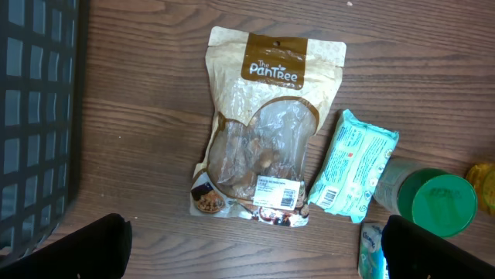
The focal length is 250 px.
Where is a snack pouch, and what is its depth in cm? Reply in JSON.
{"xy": [275, 74], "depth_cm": 27.8}
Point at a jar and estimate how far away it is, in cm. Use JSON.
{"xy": [421, 193], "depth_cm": 24.2}
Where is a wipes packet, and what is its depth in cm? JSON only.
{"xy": [372, 266], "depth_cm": 30.1}
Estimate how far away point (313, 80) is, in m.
0.28
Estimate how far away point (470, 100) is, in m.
0.32
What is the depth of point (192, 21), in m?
0.30
